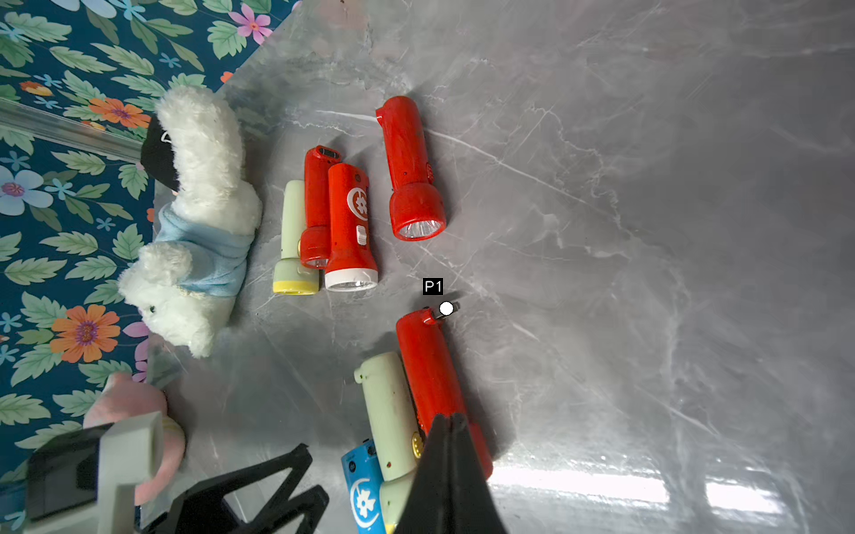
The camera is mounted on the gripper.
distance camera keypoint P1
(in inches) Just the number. 9.5
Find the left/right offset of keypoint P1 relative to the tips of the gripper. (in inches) right: 0.1
